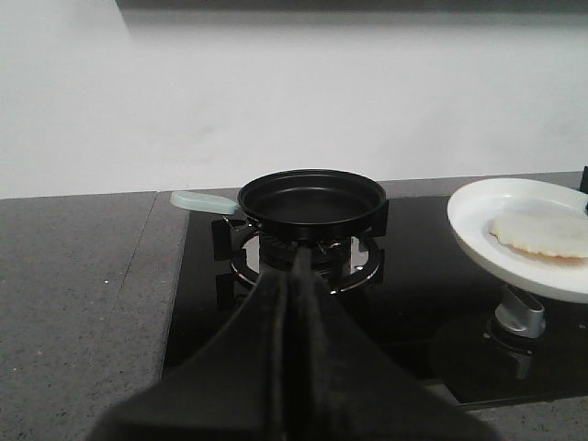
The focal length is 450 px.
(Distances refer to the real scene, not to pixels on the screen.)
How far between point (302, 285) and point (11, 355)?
401 millimetres

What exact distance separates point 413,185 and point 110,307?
0.55m

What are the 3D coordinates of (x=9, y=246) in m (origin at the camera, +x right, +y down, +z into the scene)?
(-0.366, 0.060, 0.584)

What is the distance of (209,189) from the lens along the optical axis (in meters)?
0.79

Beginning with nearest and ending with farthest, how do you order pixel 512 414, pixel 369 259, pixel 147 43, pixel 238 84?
pixel 512 414 → pixel 369 259 → pixel 147 43 → pixel 238 84

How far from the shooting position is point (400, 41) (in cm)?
73.4

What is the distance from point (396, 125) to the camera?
2.603 ft

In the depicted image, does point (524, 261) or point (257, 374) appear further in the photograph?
point (524, 261)

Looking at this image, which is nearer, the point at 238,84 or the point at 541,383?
the point at 541,383

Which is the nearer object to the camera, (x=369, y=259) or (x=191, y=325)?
(x=191, y=325)

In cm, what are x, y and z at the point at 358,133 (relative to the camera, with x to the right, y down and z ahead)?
(11.2, -11.7, 79.0)

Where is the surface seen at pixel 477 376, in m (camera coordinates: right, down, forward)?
(0.147, 0.142, 0.367)

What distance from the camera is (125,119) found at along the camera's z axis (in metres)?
0.72

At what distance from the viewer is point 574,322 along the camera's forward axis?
43.1cm

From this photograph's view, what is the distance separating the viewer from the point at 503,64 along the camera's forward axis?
0.78 metres

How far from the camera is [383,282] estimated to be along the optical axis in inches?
19.64

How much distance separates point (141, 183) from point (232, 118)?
7.50 inches

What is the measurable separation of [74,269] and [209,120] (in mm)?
322

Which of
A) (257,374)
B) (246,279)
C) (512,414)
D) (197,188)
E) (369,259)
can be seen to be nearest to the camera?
(257,374)

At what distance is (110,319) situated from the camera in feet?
1.45

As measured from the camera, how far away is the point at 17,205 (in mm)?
716

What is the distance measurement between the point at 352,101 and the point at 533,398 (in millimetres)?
532

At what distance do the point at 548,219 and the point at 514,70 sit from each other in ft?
1.45
